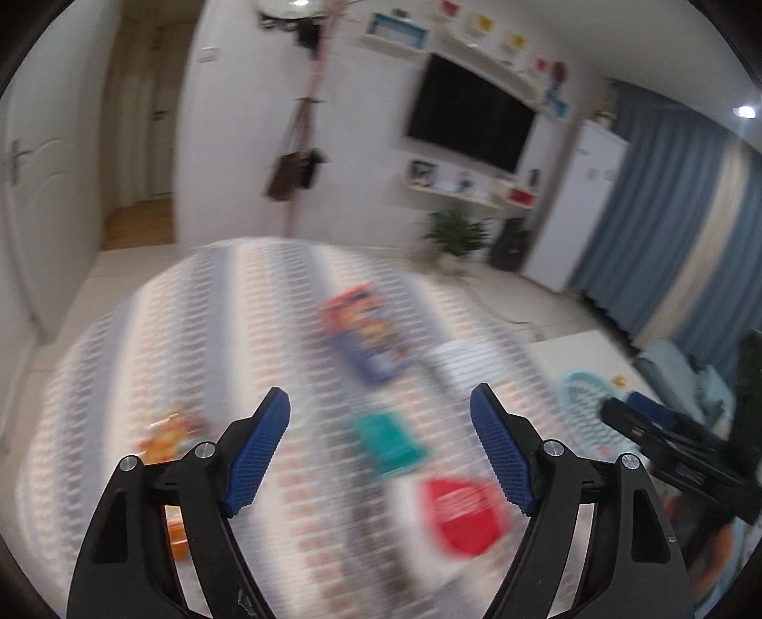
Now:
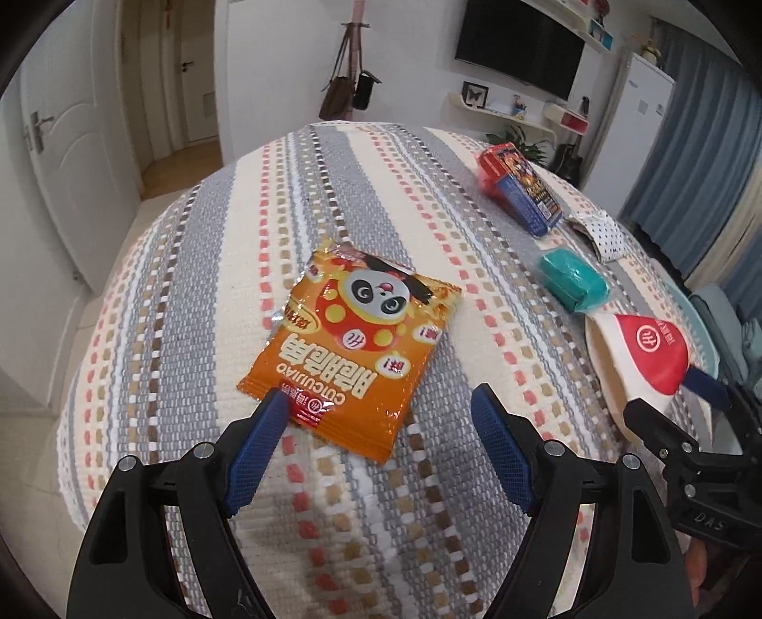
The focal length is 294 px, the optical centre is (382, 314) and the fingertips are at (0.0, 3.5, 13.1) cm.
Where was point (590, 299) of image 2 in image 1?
[389, 466]
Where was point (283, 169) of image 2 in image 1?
[168, 309]
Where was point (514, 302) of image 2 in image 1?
[324, 461]
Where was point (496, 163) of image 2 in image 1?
[338, 318]
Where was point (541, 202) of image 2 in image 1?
[388, 350]
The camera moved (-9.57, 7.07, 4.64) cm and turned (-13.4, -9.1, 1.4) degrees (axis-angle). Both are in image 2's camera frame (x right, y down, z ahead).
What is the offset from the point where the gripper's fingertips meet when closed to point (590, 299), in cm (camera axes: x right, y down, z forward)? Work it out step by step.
In image 1: (389, 466)
Lens distortion: too large to triangulate
Depth by eye ≈ 16.1 cm
Right of the camera ≈ 14.0 cm
Down from the camera ≈ -1.0 cm
Offset = (right, down, depth) - fingertips = (14.0, -1.0, 16.1) - (0.0, 3.5, 13.1) = (14.0, -4.5, 3.0) cm
If I closed now, would that point be between the fingertips? no
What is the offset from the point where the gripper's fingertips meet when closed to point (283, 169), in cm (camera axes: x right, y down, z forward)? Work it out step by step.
In image 1: (168, 309)
Lens distortion: too large to triangulate
Depth by eye ≈ 23.6 cm
Right of the camera ≈ -9.1 cm
Down from the camera ≈ -13.4 cm
Offset = (right, down, depth) - fingertips = (-9.1, -13.4, 23.6) - (0.0, 3.5, 13.1) = (-9.1, -16.9, 10.5) cm
If I closed now, would that point be between the fingertips? no
